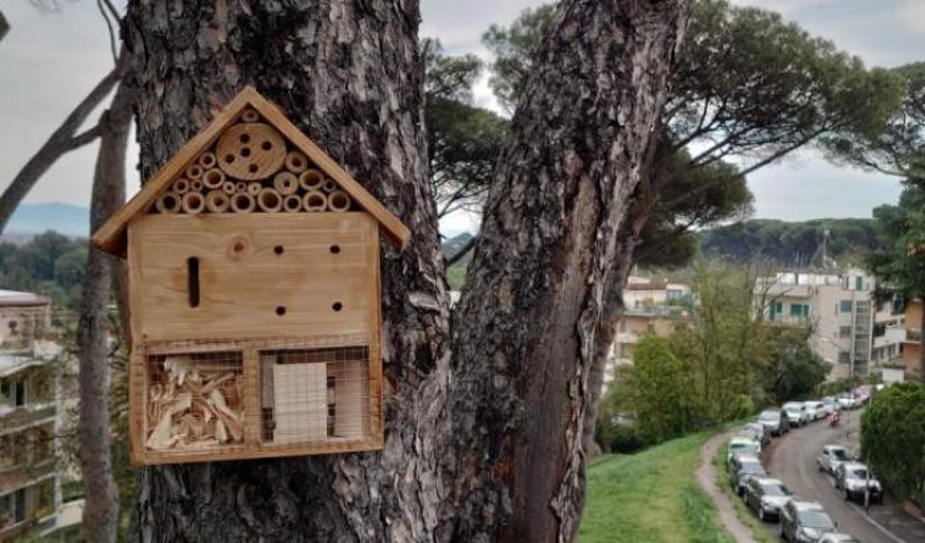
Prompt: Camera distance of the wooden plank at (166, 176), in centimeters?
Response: It's roughly 94.4 cm from the lens.

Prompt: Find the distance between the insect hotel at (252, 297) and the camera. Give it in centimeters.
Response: About 97.2 cm from the camera.

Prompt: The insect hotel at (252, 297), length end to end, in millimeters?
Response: Somewhere around 302 mm.

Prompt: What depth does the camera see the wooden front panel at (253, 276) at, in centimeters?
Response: Estimated at 97.3 cm.

